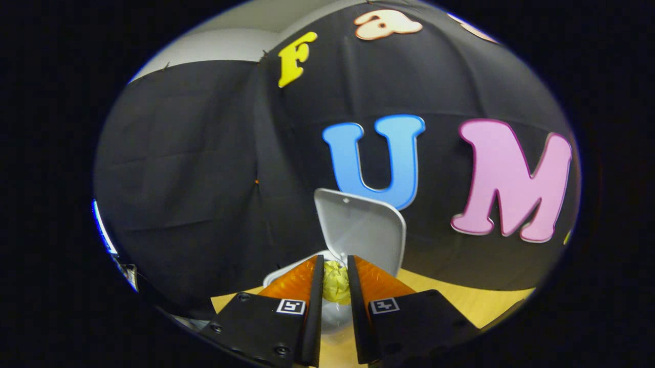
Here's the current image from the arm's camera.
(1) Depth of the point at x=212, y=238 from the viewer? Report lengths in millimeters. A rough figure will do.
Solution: 691 mm.
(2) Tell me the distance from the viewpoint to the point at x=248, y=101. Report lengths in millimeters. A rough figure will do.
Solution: 626 mm.
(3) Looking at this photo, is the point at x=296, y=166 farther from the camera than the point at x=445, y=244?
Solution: Yes.
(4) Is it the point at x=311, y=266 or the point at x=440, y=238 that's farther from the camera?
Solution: The point at x=440, y=238.
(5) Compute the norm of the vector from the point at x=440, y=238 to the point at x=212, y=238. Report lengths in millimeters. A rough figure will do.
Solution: 1027 mm.
